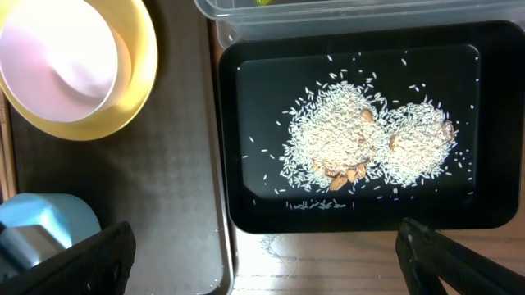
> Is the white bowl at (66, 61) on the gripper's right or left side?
Left.
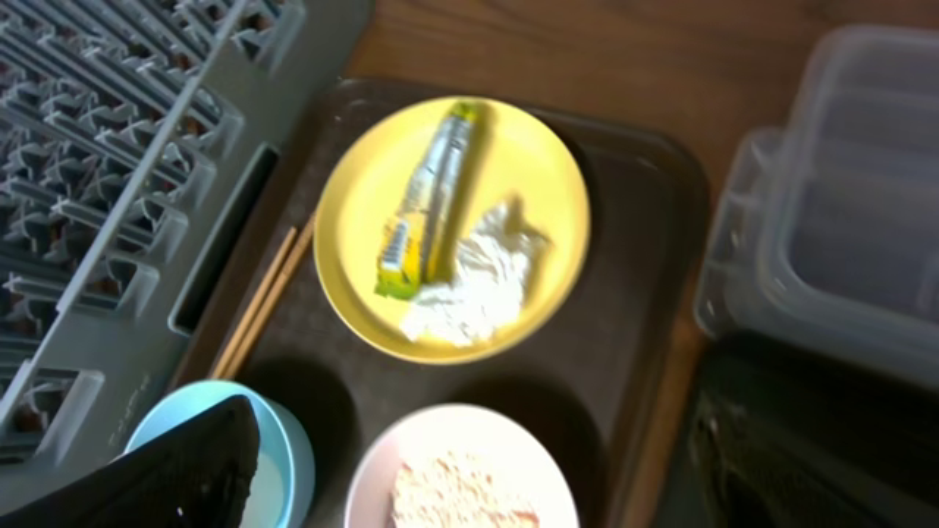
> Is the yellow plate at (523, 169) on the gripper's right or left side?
Right.
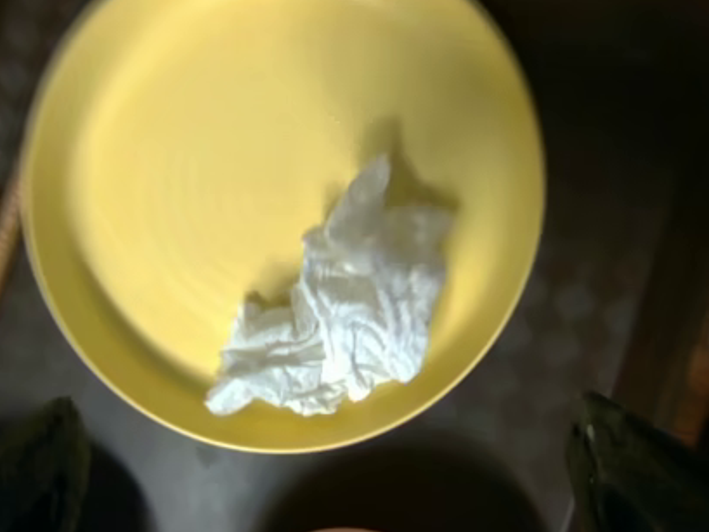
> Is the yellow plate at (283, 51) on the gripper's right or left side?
Left.
